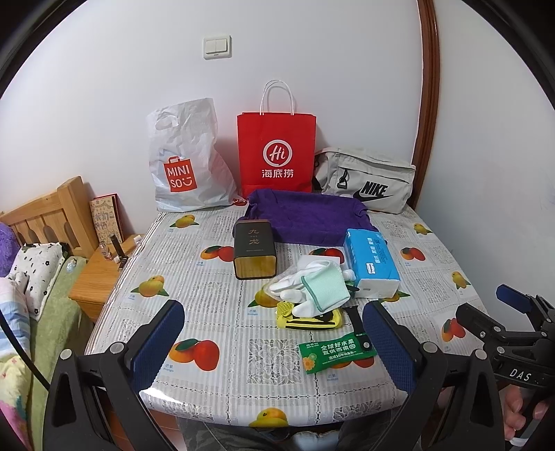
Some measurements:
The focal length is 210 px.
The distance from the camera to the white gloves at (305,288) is 33.5 cm.
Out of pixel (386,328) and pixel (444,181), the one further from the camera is pixel (444,181).
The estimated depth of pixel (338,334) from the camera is 32.4 cm.
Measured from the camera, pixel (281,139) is 56.9 cm away.
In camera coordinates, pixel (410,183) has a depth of 61.1 cm.
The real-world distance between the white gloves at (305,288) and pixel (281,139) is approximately 43.8 cm.
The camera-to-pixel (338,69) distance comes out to 52.8 cm.
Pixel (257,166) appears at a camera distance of 61.6 cm.
